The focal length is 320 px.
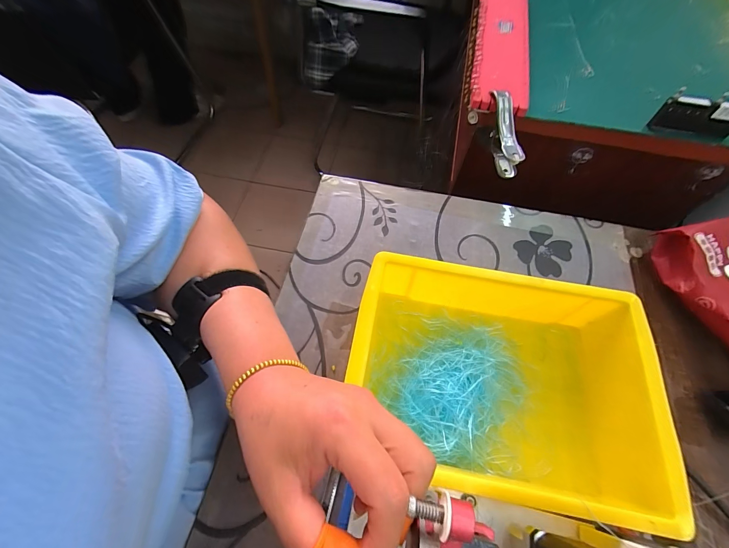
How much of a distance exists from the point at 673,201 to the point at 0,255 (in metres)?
0.724

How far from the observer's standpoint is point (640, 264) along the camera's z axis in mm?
385

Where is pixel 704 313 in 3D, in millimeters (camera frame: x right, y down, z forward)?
(351, 41, 326)

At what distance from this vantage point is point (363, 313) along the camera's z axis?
0.284 meters

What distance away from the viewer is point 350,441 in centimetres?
15.7

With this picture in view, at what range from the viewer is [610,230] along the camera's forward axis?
16.16 inches

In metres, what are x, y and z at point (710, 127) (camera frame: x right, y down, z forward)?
(0.414, -0.175, 0.378)

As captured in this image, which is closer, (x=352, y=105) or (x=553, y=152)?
(x=553, y=152)

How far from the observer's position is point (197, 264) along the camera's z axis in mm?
275

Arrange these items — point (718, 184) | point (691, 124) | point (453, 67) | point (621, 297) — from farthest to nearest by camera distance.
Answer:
point (453, 67), point (718, 184), point (691, 124), point (621, 297)

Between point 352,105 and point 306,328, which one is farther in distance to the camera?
point 352,105

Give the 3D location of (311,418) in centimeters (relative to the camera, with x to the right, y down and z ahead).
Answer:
(-2.8, 7.8, 16.9)

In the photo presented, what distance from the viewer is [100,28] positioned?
112.6 centimetres

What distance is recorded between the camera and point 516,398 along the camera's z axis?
30.4 centimetres

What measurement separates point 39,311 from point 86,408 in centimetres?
5.0

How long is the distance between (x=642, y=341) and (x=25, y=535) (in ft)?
1.336

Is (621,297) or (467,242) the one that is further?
(467,242)

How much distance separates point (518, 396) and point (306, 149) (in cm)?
134.9

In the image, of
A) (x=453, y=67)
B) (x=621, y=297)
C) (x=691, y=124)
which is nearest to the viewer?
(x=621, y=297)

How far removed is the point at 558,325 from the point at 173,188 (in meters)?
0.410

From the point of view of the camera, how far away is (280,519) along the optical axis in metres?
0.157

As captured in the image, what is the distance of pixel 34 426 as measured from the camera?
0.455 feet

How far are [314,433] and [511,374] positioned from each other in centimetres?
22.5
